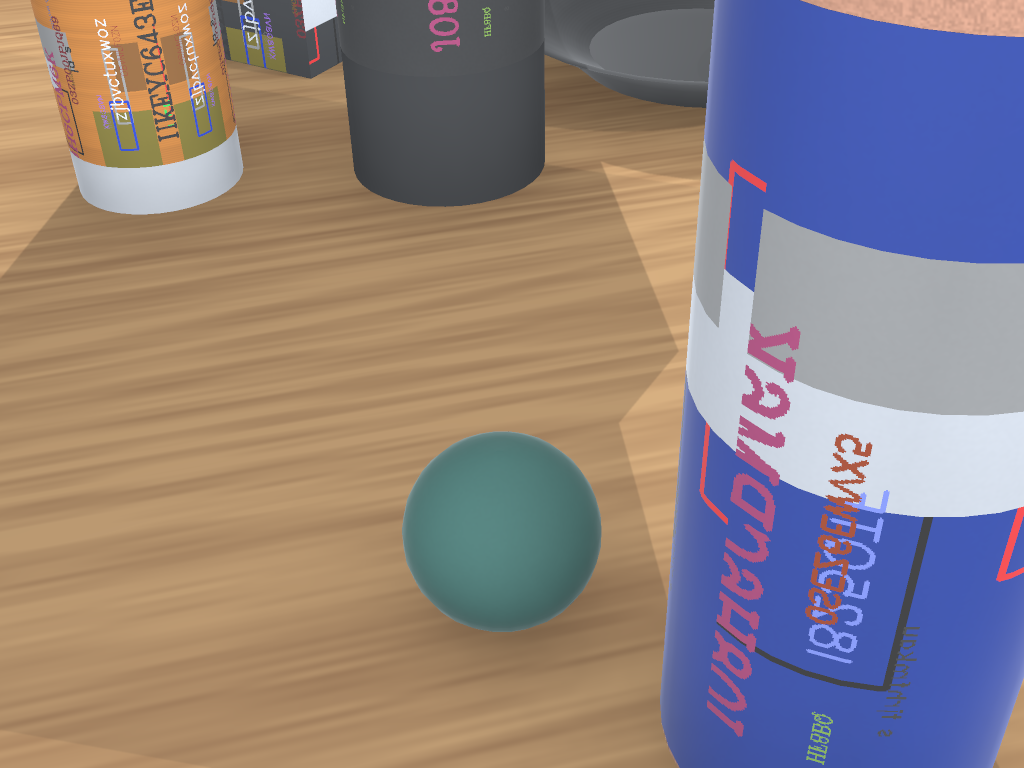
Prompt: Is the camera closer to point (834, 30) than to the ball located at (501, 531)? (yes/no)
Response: yes

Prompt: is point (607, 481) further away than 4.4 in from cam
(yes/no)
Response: yes

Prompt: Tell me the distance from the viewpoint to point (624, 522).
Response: Around 9.6 in.

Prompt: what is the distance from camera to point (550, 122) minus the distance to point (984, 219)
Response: 11.3 in behind.

